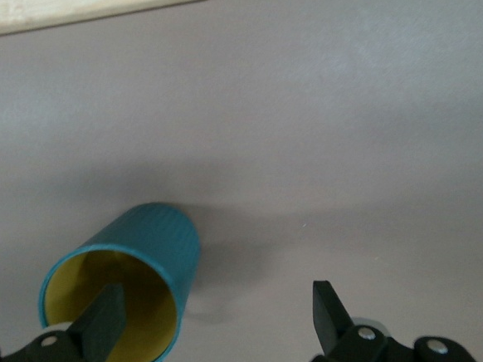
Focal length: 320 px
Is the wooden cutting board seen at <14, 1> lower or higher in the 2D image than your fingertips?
In the 2D image, the wooden cutting board seen at <14, 1> appears higher than the fingertips.

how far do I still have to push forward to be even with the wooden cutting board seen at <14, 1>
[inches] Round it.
Looks like 3 in.

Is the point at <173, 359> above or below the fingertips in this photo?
In the photo, the point at <173, 359> is below the fingertips.

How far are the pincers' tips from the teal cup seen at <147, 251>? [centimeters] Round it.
The gap is 5 cm.

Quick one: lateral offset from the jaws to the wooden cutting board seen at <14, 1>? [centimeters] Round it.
Probably 15 cm left.

